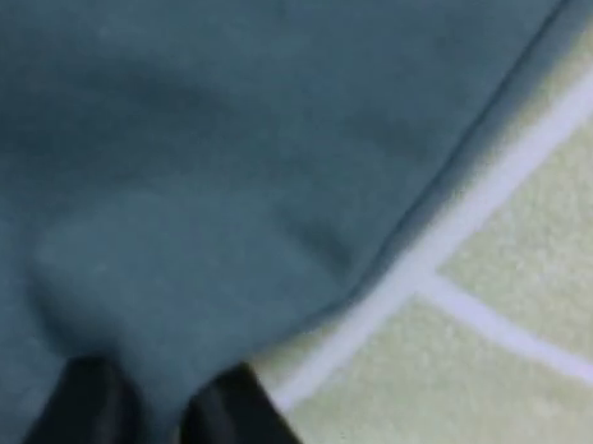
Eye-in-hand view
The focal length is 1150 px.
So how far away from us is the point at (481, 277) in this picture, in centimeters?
Approx. 12.4 centimeters.
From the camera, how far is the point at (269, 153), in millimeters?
Approx. 113 millimeters.
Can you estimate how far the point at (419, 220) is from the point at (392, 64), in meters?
Approx. 0.017 meters.
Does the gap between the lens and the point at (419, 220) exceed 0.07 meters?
Yes.
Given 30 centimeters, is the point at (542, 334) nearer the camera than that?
Yes.
